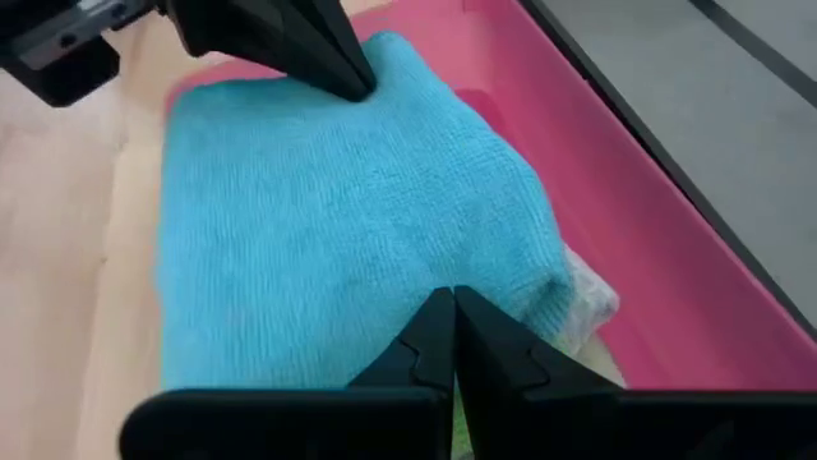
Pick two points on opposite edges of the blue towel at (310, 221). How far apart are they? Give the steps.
Real size ≈ 12.7 cm
Opposite edges: (158, 256), (533, 170)
Size in the image = √((533 - 158)² + (256 - 170)²) = 385 px
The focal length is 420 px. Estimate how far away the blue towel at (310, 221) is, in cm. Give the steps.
Distance = focal length × real size / size in the image = 420 × 12.7 / 385 = 13.9 cm
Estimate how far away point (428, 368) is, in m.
0.06
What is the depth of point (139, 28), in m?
0.39
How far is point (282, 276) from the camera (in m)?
0.13
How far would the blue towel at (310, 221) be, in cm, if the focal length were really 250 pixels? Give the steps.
Distance = focal length × real size / size in the image = 250 × 12.7 / 385 = 8.2 cm
